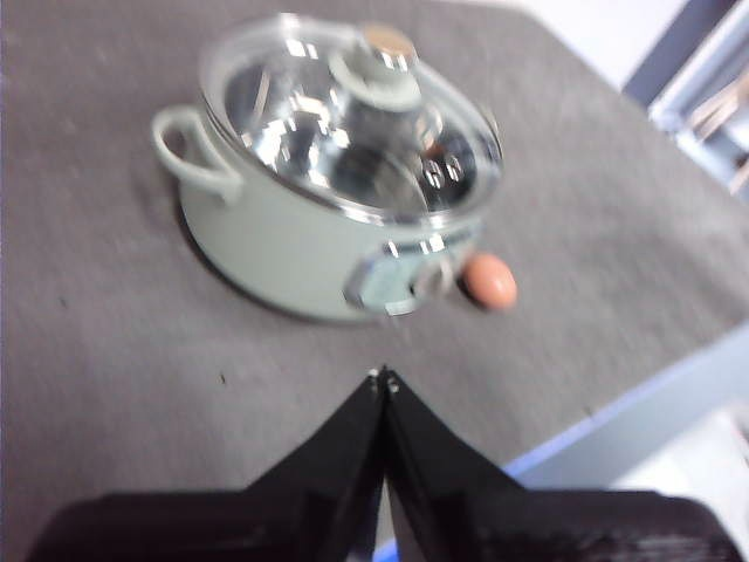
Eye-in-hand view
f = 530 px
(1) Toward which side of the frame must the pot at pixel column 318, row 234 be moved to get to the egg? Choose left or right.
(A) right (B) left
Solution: A
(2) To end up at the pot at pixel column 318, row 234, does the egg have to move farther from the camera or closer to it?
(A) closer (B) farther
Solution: A
